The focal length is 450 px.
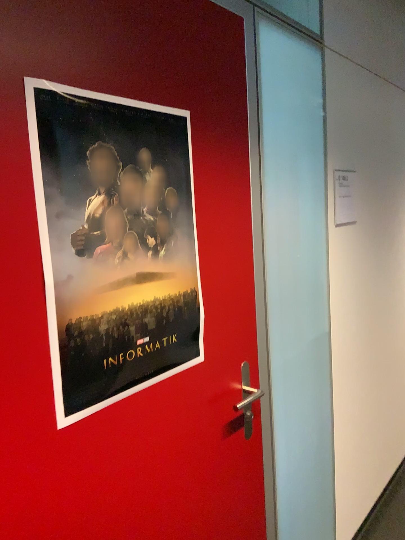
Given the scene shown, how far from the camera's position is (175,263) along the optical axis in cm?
105

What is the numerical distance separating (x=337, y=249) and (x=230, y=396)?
0.83m

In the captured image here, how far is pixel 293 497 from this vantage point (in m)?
1.61

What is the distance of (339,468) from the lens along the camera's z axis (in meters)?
1.92

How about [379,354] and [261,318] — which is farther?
[379,354]

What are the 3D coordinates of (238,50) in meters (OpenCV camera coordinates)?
(0.10, -0.59, 1.25)

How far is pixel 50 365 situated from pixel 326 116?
139 cm

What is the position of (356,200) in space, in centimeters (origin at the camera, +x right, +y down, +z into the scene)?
(71, -29, 207)

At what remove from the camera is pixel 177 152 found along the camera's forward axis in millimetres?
1054

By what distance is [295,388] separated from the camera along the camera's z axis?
1590 millimetres

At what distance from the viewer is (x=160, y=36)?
101 centimetres

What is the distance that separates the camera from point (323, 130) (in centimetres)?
170

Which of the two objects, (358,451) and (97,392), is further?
(358,451)

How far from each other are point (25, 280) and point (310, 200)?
45.1 inches

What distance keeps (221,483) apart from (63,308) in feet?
2.43

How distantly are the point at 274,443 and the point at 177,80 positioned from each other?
1126 mm

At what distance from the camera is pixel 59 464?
2.75 feet

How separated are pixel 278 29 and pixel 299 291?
0.86 m

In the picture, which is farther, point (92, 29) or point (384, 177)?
point (384, 177)

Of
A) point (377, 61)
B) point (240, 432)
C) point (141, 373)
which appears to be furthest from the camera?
point (377, 61)

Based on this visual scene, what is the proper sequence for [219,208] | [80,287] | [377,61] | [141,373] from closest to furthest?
[80,287]
[141,373]
[219,208]
[377,61]

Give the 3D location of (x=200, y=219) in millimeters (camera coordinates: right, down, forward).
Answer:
(-3, -113, 1137)

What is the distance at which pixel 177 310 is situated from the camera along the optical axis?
1065 mm
